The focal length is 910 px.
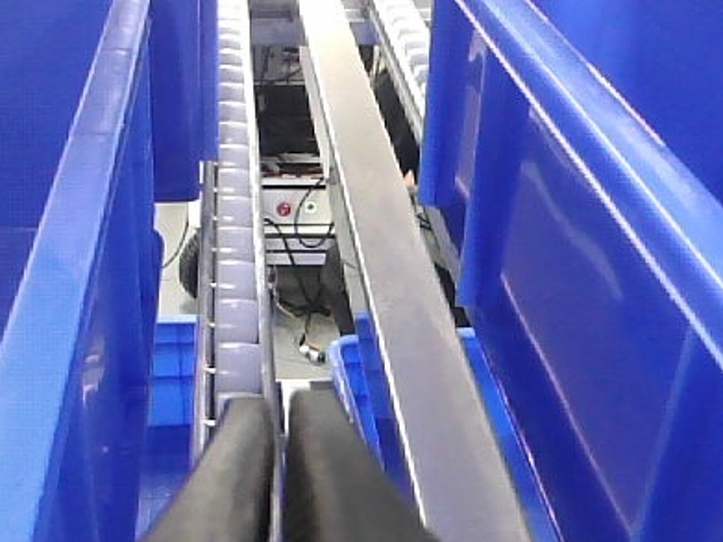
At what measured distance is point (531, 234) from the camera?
0.374 metres

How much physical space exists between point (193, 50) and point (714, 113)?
30.4cm

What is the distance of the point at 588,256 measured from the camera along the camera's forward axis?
1.036ft

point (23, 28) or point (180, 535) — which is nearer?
point (180, 535)

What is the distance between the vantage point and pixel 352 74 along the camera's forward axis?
2.112 ft

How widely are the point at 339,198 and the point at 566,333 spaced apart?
0.161 m

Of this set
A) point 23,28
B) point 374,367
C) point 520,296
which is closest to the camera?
point 374,367

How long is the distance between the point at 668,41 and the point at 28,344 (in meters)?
0.436

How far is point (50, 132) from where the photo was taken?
0.463 m

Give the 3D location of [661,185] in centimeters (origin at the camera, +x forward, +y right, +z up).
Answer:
(23.7, 7.5, 2.2)

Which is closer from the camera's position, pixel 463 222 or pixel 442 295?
pixel 442 295

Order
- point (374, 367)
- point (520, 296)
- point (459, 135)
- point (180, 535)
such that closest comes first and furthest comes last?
point (180, 535) < point (374, 367) < point (520, 296) < point (459, 135)

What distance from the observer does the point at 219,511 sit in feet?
0.282

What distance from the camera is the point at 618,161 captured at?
9.87 inches

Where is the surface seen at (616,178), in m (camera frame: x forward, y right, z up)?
(0.249, 0.068, 0.025)

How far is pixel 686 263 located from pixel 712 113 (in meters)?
0.371

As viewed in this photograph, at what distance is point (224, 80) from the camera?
733 millimetres

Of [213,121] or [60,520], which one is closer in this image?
[60,520]

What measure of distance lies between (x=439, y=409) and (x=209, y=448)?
0.225m

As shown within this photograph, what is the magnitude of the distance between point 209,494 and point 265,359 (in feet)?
1.192

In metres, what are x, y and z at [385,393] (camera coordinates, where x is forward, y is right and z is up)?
(0.336, 0.009, -0.044)

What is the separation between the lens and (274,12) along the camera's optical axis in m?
0.995

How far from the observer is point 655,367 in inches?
10.78
